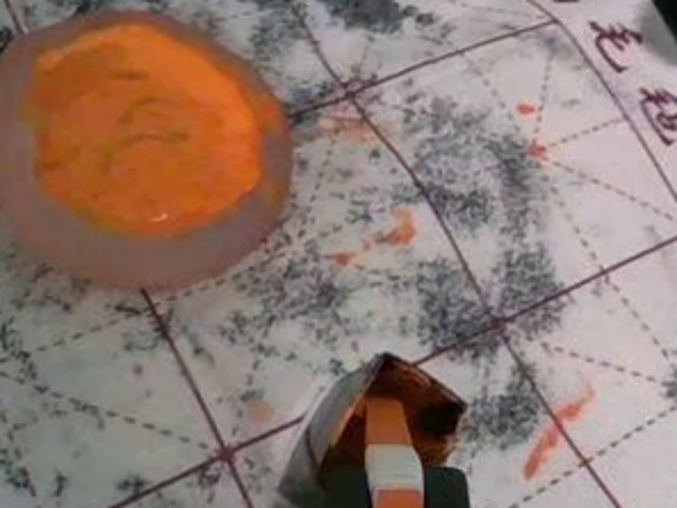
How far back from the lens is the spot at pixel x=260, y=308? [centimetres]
About 27.5 centimetres from the camera.
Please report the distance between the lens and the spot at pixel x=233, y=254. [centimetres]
Its depth is about 27.4 centimetres.
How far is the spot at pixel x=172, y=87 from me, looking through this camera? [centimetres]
Around 29.2 centimetres.
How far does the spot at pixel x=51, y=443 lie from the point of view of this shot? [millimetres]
Roughly 242 millimetres.
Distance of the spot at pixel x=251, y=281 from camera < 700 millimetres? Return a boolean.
true
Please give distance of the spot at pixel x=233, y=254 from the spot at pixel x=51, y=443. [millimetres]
I'd say 75 millimetres.
